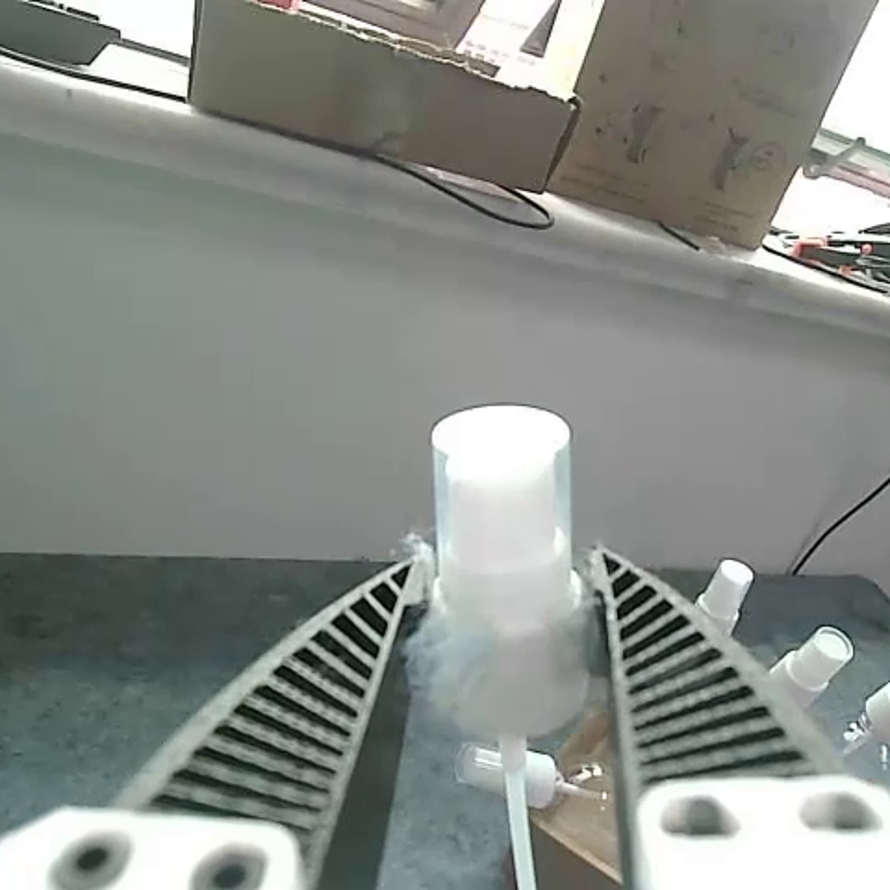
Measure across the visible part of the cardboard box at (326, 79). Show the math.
Physical span ≈ 18.4 cm
Edges: (194, 46), (566, 139)
Span in pixels = sqrt((566 - 194)^2 + (139 - 46)^2) = 383 px
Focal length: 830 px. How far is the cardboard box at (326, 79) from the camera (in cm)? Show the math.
Distance = focal length * physical span / span in pixels = 830 * 18.4 / 383 = 39.9 cm
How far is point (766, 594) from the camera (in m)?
0.70
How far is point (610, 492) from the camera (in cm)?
63.7
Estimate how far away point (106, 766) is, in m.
0.39
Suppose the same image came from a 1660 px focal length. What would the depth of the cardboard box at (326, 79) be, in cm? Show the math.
Distance = focal length * physical span / span in pixels = 1660 * 18.4 / 383 = 79.7 cm
